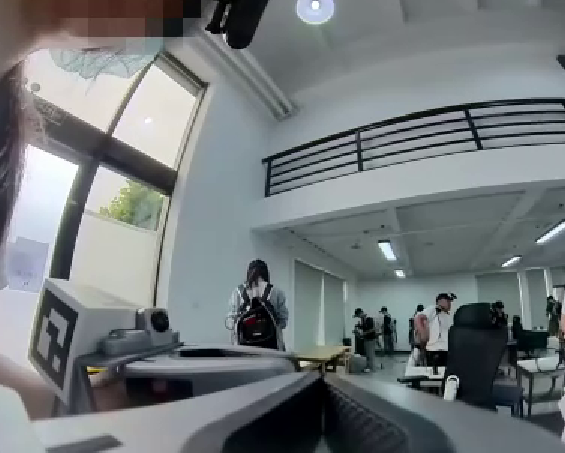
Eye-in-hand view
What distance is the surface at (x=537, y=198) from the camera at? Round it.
181 centimetres

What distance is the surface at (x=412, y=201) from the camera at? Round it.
237 centimetres

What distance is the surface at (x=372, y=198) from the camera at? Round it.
255 centimetres

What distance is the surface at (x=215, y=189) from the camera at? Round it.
306 centimetres

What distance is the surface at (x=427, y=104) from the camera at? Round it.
269 centimetres

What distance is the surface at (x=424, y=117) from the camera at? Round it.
265 centimetres

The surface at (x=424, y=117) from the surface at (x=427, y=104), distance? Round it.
27 centimetres

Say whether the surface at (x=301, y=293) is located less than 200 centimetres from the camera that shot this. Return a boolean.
false

